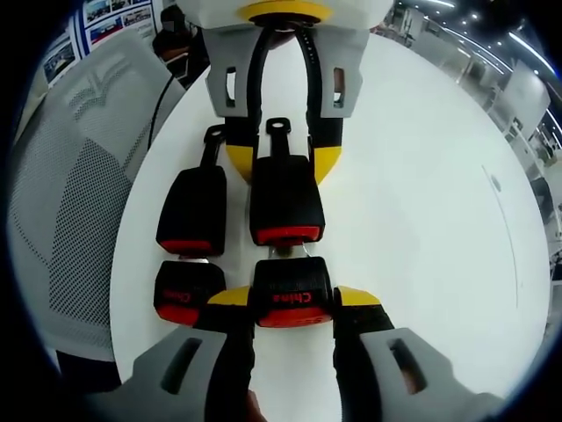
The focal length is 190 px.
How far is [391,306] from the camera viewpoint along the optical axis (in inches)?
4.94

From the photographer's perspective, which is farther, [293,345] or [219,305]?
[293,345]

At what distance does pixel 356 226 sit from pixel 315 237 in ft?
0.165

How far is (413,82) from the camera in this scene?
332 millimetres

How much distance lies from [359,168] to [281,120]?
10.5 cm

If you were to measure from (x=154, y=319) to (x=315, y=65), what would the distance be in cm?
22.7

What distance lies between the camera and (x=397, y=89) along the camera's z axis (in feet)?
0.967

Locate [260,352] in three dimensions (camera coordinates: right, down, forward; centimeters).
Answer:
(-1.9, 10.4, 10.8)

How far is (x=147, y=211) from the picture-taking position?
6.17 inches

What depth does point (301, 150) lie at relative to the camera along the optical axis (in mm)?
197

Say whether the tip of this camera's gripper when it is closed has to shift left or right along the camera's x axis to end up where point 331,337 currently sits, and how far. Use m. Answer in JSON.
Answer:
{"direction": "right", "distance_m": 0.030}

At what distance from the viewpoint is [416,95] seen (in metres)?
0.294

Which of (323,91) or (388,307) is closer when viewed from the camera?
(323,91)

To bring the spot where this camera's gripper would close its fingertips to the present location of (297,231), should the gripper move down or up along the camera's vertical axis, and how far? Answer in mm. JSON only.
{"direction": "up", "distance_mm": 48}

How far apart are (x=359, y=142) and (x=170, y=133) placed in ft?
0.847

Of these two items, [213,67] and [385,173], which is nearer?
[213,67]

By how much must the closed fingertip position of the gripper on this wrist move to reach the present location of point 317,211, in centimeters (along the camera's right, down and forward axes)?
(1.7, -6.2, 0.3)

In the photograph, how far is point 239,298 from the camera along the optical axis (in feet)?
0.304

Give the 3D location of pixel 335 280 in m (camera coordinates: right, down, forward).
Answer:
(0.039, 0.054, 0.137)

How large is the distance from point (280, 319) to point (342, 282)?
0.194ft

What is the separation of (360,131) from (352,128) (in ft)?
0.036

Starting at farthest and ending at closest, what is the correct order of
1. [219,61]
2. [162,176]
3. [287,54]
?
[287,54], [162,176], [219,61]

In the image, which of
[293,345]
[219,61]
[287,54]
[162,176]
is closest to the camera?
[219,61]

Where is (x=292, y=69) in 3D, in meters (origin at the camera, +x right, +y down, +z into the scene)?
(0.013, -0.308, 0.319)

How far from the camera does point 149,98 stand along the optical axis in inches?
8.30

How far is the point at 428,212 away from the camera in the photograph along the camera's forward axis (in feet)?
0.560

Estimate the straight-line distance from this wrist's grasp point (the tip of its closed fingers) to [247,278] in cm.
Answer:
3.7
